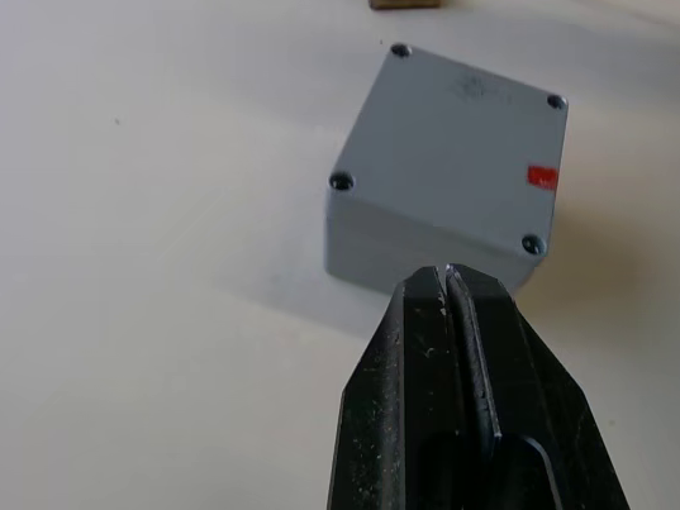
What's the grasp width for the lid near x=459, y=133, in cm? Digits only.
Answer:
6.9
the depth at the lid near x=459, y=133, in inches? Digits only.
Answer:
6.7
